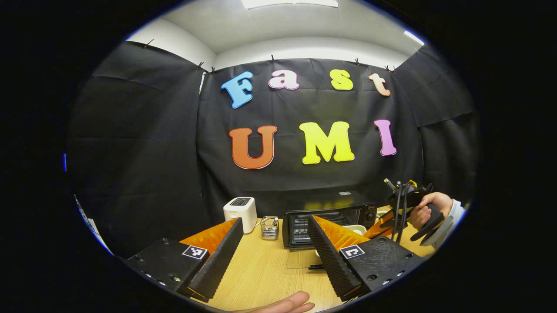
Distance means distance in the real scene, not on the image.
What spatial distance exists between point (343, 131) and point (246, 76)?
819 mm

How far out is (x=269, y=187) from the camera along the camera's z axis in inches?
30.87

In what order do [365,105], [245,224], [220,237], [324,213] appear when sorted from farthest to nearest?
1. [365,105]
2. [245,224]
3. [324,213]
4. [220,237]

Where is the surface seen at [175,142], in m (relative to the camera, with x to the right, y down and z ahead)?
(-0.574, -0.108, 0.635)

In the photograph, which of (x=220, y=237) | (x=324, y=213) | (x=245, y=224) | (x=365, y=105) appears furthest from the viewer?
(x=365, y=105)

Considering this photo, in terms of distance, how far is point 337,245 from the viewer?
3.01 inches

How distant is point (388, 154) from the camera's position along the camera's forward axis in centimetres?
70.4

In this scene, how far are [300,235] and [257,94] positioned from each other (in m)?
0.95

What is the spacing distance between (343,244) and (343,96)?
1.01 m

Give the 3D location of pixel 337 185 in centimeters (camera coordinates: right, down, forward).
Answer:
(35.4, 17.6, 73.7)

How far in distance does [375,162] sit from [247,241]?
0.86m

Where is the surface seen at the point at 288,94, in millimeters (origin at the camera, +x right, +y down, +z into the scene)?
(81, -493, 836)

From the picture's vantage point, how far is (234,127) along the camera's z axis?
2.786ft

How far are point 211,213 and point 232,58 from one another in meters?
1.54

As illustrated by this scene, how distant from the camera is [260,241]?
473 millimetres

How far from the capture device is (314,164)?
77.3 cm

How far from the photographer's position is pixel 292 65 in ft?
2.76

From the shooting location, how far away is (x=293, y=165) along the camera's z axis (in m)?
0.78

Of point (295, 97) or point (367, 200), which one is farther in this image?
point (295, 97)

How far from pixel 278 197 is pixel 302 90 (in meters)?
0.80

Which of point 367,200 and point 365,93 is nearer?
point 367,200

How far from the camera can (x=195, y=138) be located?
0.77 metres

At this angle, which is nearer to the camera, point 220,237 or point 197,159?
point 220,237
